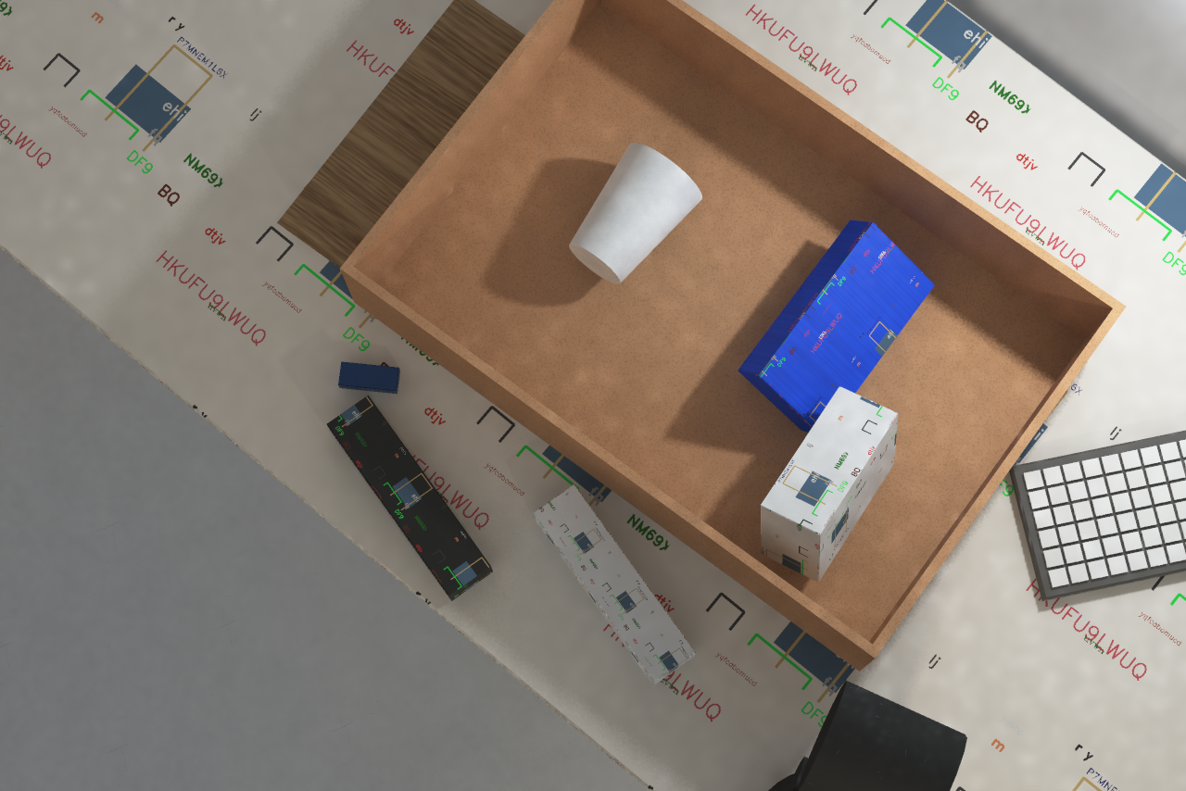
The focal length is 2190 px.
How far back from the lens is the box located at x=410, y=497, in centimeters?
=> Close to 205 centimeters.
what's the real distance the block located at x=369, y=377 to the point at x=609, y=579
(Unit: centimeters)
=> Estimated: 30 centimeters.
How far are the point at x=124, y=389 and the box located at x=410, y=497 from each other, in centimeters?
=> I'd say 113 centimeters.
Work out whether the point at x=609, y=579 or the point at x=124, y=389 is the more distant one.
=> The point at x=124, y=389 is further away.
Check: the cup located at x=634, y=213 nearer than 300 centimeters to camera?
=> Yes.
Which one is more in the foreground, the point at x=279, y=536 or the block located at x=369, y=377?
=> It looks like the block located at x=369, y=377 is nearer.
